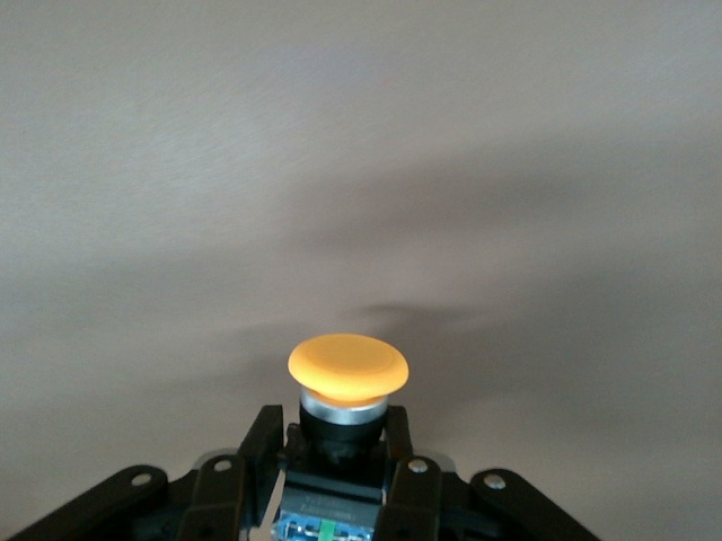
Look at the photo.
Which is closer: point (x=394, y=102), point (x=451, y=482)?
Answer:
Point (x=451, y=482).
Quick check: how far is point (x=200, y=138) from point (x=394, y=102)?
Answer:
Approximately 86 mm.
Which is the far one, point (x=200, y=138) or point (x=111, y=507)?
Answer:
Point (x=200, y=138).
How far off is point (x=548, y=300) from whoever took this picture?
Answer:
Approximately 201 mm.
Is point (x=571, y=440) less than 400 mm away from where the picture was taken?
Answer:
Yes.
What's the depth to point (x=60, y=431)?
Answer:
Approximately 227 mm.
